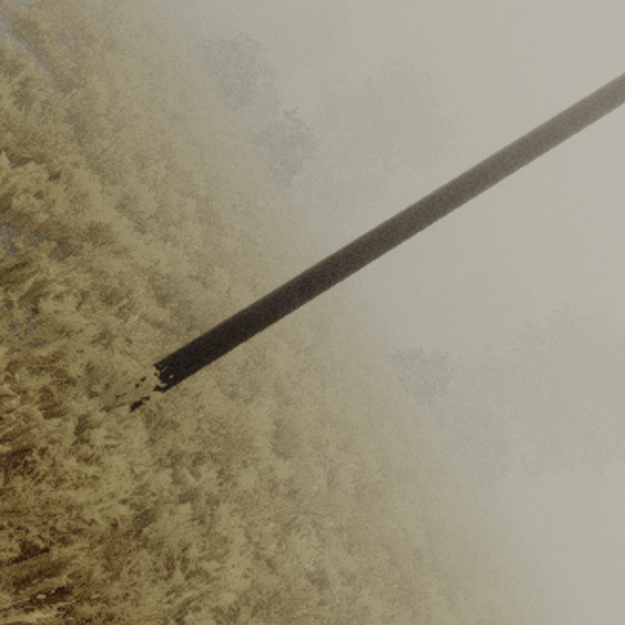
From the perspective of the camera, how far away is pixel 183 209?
11.8 m

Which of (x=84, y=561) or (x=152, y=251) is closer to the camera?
(x=84, y=561)

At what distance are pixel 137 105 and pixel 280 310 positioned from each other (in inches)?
348

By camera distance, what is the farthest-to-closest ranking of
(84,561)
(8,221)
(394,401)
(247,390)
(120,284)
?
(394,401), (247,390), (120,284), (8,221), (84,561)

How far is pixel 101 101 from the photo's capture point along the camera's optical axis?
9.79m

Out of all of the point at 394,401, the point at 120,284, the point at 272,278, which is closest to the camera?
the point at 120,284

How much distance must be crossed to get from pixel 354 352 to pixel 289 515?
491 inches

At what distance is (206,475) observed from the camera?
21.1ft

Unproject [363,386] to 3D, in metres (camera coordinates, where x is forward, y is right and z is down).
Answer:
(18.24, 1.62, 2.15)

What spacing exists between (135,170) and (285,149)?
20351mm

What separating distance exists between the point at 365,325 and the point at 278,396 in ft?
64.6

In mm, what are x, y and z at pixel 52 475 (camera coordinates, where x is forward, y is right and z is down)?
(4273, -1644, 1034)

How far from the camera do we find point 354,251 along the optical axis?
5685 mm

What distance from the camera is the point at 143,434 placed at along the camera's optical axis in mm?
5758

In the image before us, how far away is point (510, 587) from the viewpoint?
21.4 metres

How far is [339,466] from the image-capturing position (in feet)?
38.0

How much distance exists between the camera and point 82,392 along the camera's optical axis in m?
5.48

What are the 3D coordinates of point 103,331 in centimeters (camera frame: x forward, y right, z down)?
(670, -212, 17)

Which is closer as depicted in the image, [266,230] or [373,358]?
[266,230]

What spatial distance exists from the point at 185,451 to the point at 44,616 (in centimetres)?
268

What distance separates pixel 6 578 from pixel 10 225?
344 centimetres

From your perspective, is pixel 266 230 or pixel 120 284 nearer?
pixel 120 284
